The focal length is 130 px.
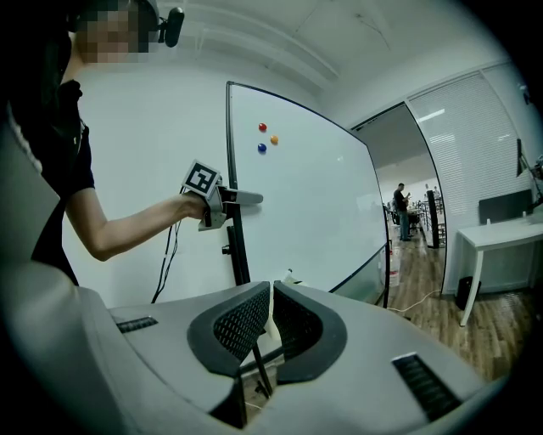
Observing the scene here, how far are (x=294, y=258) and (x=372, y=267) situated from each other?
1505mm

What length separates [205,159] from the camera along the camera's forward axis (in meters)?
0.742

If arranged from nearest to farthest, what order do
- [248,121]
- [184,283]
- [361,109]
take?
[248,121]
[184,283]
[361,109]

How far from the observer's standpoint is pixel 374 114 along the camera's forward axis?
1170 mm

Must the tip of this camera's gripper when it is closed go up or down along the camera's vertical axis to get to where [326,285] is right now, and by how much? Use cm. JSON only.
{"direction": "down", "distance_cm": 22.6}

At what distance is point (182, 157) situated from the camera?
0.668 meters

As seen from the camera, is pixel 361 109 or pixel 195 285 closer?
pixel 195 285

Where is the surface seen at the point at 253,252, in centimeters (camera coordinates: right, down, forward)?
(-5.3, 10.2, 33.1)

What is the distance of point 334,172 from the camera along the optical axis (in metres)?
0.565

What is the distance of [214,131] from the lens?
31.07 inches

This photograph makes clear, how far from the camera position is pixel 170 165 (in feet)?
2.058

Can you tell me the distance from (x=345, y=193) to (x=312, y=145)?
0.282 m

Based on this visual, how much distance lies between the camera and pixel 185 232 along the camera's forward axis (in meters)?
0.613

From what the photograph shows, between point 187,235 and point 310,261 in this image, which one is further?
point 187,235

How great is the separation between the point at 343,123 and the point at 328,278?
2103mm

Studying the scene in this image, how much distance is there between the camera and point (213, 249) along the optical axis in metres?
0.678

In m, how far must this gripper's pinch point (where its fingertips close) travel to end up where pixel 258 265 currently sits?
0.243

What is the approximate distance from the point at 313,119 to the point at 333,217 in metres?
0.510

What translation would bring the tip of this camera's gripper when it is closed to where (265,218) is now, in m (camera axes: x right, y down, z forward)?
(-0.013, -0.041, 0.259)

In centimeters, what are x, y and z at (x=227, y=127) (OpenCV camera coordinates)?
(-14.0, -27.1, 34.0)

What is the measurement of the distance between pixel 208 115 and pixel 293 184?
0.933 m

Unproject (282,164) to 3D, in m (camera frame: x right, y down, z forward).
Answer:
(0.031, -0.172, 0.422)

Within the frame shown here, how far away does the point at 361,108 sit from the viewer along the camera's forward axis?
1.292 m

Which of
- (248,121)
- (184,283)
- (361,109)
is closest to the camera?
(248,121)

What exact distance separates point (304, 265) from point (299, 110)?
0.684 m

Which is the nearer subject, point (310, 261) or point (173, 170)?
point (310, 261)

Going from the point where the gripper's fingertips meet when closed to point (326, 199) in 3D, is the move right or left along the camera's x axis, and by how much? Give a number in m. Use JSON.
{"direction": "right", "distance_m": 0.228}
